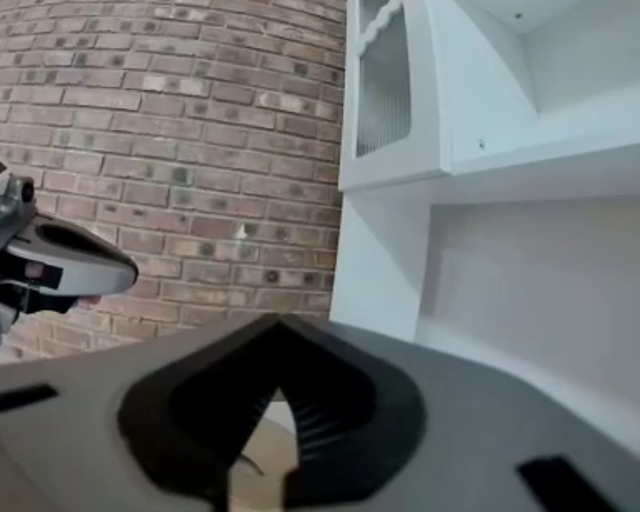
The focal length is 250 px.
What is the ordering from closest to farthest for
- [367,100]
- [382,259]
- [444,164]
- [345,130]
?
[444,164] → [367,100] → [345,130] → [382,259]

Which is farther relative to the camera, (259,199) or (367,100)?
(259,199)

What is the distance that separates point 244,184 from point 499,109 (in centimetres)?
53.8

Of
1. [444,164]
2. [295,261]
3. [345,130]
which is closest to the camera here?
[444,164]

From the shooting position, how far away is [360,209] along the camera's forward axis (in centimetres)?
54.2

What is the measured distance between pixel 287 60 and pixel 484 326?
82.8 cm

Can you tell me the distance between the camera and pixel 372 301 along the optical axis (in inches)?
23.33

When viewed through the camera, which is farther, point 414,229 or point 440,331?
point 440,331

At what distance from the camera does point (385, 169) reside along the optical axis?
359 millimetres

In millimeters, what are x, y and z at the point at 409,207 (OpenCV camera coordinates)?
(213, -108, 582)

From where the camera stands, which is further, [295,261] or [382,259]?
[295,261]

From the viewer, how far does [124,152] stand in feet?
1.520

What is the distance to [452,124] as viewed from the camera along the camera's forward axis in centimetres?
25.4

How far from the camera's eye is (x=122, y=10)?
348 mm

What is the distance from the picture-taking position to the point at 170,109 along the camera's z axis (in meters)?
0.477

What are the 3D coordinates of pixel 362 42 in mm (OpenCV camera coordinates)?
(103, -434, 404)

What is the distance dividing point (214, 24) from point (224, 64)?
13.7 centimetres

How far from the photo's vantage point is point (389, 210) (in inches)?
22.22

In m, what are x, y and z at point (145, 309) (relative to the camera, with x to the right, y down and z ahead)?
(-0.427, 0.154, 0.558)

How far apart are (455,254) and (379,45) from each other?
0.523 metres

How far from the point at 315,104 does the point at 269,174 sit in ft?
0.780

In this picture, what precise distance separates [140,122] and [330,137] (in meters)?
0.501

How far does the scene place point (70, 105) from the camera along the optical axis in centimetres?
37.9
